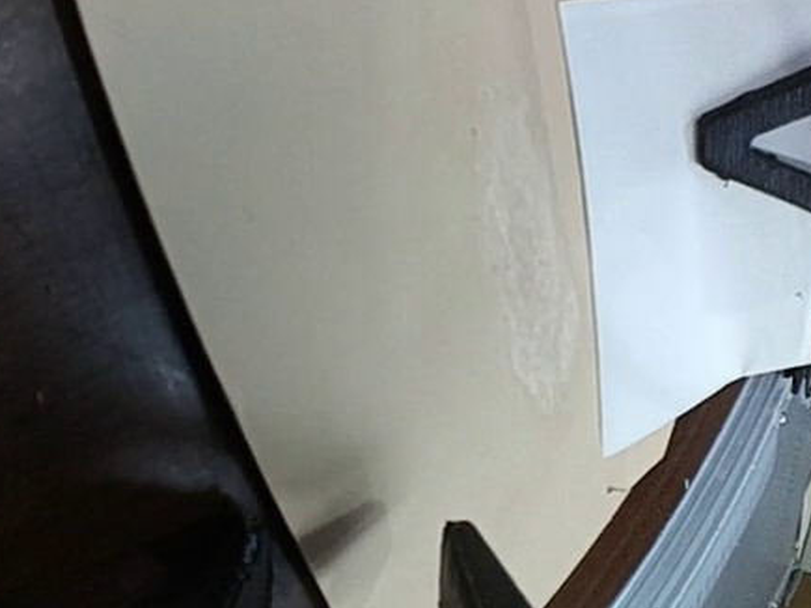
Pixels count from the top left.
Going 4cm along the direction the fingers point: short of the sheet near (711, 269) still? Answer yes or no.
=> yes
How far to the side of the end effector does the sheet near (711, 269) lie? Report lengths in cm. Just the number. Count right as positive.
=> 10.7
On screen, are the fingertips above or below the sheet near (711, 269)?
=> below
